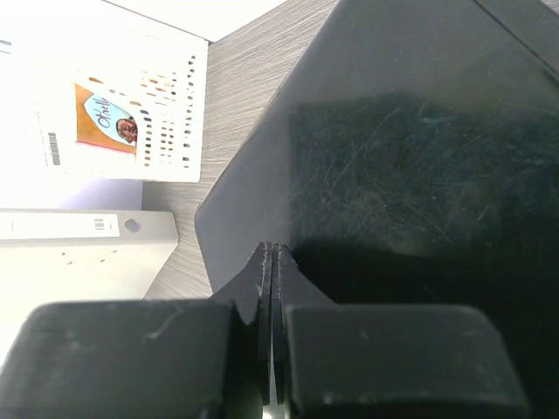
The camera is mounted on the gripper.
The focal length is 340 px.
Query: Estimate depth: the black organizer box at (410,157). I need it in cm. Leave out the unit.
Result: 10.8
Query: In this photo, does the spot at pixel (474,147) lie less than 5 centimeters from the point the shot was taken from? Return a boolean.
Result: false
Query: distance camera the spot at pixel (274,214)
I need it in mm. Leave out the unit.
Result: 158
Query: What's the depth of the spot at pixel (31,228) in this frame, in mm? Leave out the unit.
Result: 539
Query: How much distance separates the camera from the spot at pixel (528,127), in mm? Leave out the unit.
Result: 83
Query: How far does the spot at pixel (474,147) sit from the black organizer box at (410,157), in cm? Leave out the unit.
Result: 1.9
